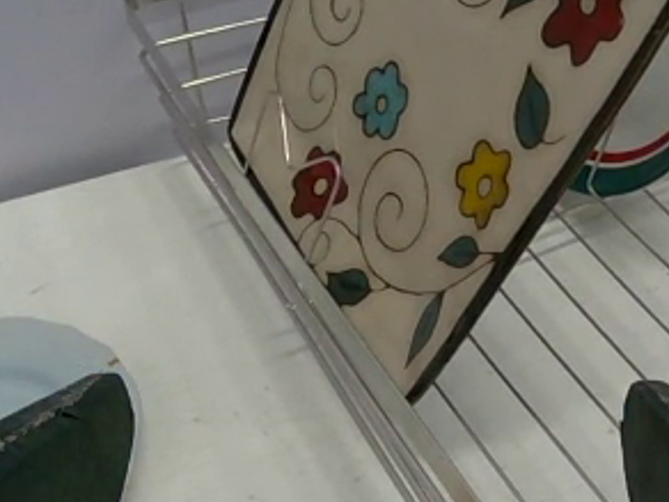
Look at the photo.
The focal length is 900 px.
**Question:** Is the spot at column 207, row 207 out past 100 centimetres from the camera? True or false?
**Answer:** False

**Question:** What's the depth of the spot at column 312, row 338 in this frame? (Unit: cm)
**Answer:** 43.3

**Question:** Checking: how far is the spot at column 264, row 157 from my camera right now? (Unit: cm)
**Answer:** 48.4

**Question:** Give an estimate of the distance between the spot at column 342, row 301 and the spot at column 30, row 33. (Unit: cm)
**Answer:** 23.4

